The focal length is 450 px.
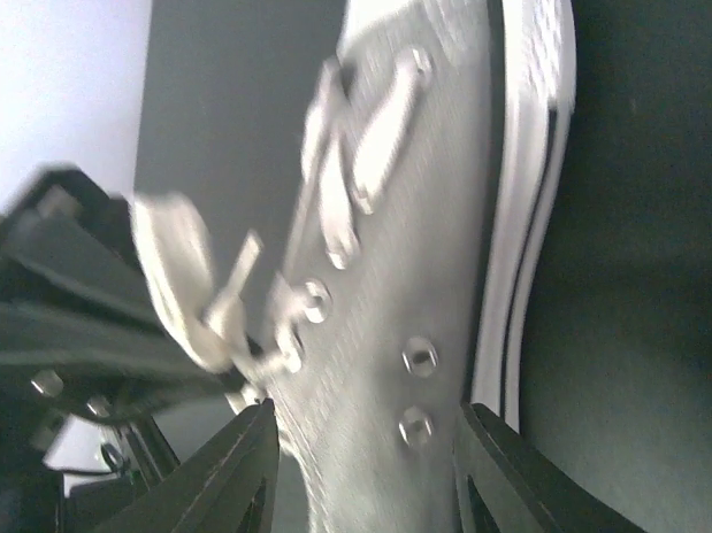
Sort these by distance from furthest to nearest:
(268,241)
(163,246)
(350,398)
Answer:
(268,241) → (350,398) → (163,246)

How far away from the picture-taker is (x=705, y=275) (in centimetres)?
10.2

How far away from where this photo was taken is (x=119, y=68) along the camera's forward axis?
0.645 meters

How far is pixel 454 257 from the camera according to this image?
4.56 inches

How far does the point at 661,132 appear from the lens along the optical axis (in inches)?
4.37

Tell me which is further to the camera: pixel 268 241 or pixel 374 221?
pixel 268 241

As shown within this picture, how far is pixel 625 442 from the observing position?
0.370ft

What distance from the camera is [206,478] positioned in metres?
0.061

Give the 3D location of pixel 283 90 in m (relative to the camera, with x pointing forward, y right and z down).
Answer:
(0.273, -0.044, -0.107)

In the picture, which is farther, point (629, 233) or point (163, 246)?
point (629, 233)

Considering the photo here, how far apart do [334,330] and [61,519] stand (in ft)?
1.374

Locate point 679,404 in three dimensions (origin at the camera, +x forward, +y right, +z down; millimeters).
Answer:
(105, 76, 33)

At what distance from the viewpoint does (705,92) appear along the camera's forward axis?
4.12 inches

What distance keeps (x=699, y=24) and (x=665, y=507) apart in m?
0.115

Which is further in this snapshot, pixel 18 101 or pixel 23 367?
pixel 18 101

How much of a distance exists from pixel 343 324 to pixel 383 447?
0.105 feet

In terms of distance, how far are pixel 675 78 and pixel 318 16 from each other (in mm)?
192

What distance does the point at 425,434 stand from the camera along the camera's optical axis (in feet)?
0.367

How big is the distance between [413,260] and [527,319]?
48 millimetres

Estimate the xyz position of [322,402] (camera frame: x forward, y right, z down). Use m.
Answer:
(0.116, -0.009, 0.035)

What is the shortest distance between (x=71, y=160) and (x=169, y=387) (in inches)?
24.83

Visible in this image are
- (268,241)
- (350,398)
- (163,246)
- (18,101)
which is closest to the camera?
(163,246)

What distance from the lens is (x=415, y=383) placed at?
112 millimetres
